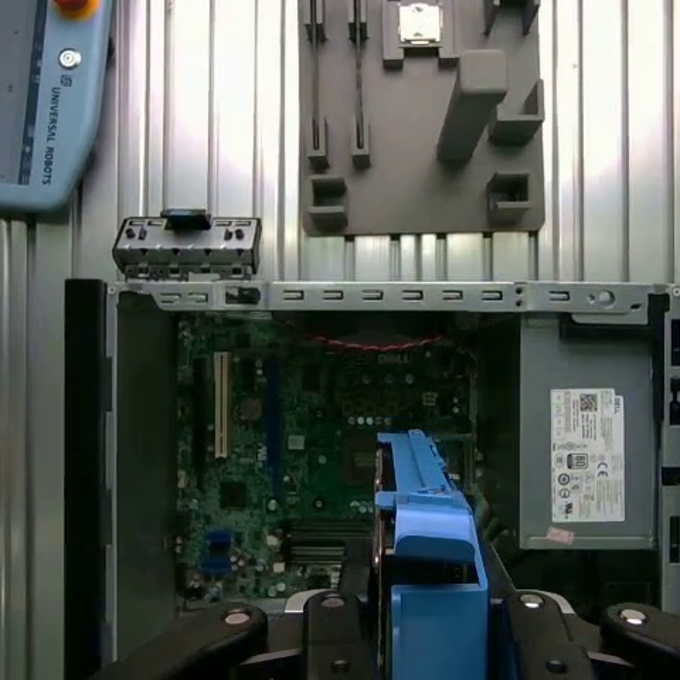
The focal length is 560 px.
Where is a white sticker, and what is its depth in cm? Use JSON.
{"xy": [588, 446], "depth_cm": 32.5}
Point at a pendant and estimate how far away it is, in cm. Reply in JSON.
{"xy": [12, 99], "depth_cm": 45.5}
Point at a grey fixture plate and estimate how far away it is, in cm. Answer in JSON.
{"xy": [422, 128], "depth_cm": 47.9}
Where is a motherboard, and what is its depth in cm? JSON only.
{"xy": [302, 439], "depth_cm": 46.5}
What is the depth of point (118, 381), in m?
0.321
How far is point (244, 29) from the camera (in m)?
0.487
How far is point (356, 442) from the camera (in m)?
0.466
